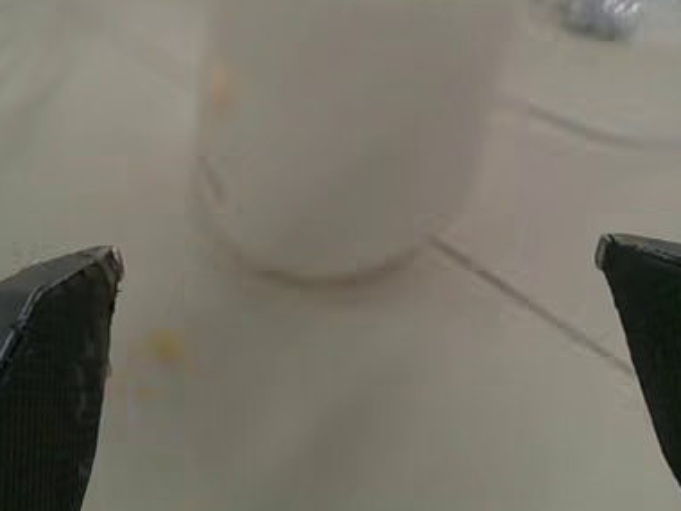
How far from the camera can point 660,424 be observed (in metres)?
0.092

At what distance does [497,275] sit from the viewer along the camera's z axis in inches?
14.24

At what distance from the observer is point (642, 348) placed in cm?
9.6

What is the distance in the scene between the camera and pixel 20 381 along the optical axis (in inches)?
2.62

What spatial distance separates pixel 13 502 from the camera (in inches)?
2.53

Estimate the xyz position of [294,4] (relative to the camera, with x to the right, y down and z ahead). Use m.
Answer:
(-0.016, -0.085, 0.240)

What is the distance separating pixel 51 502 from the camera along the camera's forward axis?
0.236 ft

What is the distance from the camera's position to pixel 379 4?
23.9 cm

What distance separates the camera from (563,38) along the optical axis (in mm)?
536

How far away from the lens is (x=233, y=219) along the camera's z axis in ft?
1.015
